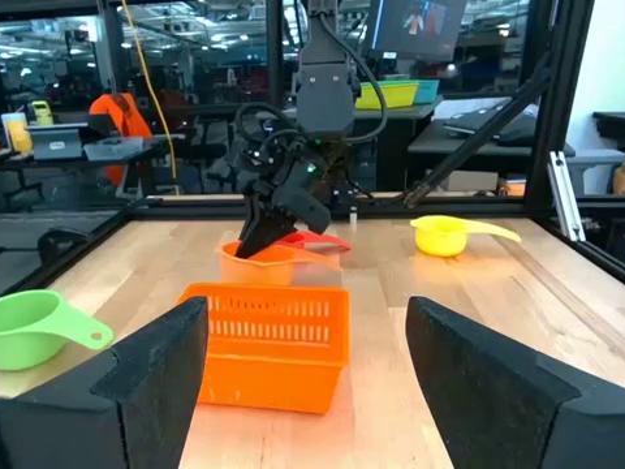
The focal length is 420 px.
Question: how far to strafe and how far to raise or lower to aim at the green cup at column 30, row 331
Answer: 21.8 centimetres to the left and 14.6 centimetres down to line up with the green cup at column 30, row 331.

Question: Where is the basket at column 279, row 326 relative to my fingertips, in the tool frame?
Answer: The hand-frame displacement from the fingertips to the basket at column 279, row 326 is 0.1 centimetres to the right, 16.2 centimetres down and 25.6 centimetres forward.

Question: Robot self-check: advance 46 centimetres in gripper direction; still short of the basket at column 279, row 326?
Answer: Nope

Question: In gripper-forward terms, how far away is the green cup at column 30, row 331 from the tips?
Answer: The green cup at column 30, row 331 is 22.0 centimetres ahead.

